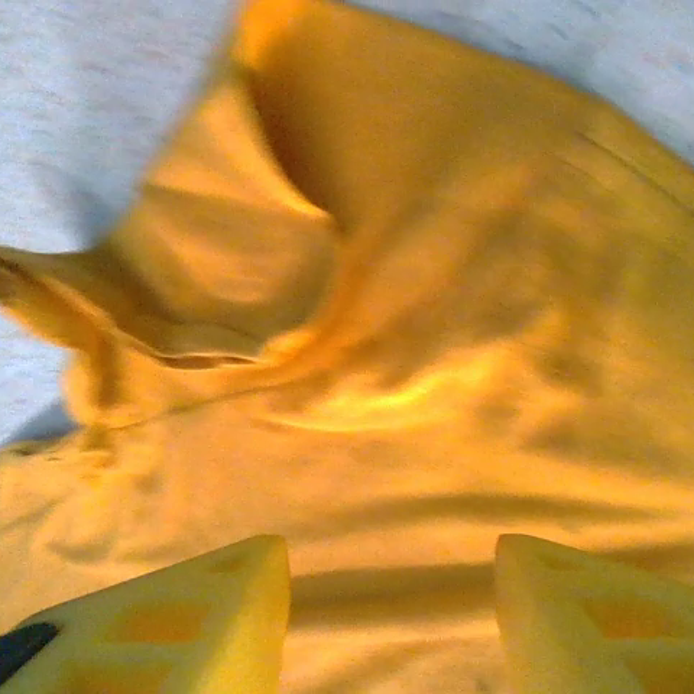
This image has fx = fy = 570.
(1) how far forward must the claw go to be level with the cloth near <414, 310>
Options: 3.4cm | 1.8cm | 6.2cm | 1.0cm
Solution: 6.2cm
